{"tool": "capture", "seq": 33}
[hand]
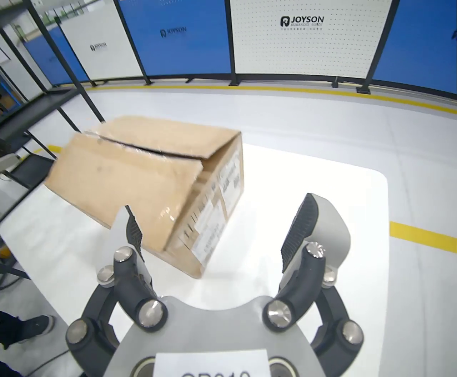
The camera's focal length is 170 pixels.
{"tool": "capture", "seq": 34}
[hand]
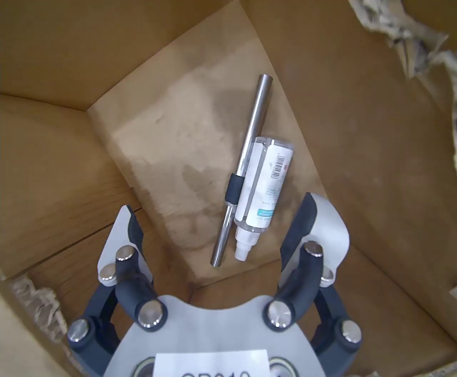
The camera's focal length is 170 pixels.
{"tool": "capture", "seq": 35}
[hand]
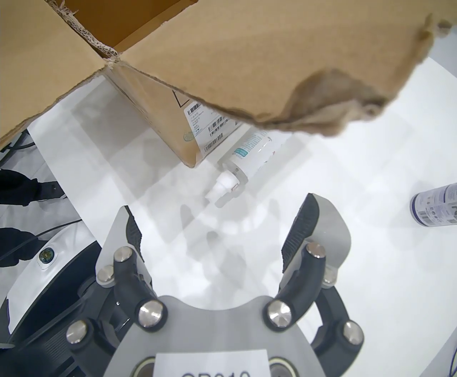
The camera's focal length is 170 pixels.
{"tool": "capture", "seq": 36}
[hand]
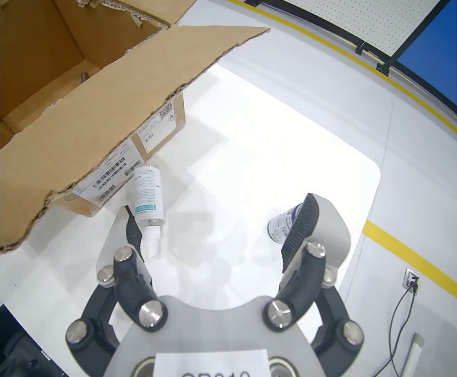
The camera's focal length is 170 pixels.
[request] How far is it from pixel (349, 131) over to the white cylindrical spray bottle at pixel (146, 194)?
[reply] 57.3 in
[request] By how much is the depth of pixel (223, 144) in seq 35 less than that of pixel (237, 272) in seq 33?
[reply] 2.8 in
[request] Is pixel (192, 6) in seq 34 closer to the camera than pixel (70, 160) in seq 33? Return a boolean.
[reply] true
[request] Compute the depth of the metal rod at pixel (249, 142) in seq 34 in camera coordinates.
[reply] 7.3 in
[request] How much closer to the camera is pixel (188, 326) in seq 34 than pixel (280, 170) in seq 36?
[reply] 10.5 in
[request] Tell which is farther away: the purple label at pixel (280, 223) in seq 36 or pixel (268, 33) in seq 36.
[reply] pixel (268, 33) in seq 36
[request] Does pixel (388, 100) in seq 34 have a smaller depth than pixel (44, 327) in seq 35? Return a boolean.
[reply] true
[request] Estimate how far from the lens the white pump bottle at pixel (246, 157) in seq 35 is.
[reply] 7.8 in
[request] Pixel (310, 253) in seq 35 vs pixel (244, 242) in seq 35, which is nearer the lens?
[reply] pixel (310, 253) in seq 35
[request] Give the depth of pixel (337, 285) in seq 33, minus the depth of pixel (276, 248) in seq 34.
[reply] 2.4 in
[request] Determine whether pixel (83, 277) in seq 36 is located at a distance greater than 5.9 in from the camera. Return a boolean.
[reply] true
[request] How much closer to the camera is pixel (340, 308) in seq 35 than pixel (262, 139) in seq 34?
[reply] 3.8 in
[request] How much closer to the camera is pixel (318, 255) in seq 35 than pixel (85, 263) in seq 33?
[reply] 11.8 in
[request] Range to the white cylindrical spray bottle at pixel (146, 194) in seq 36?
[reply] 9.6 in
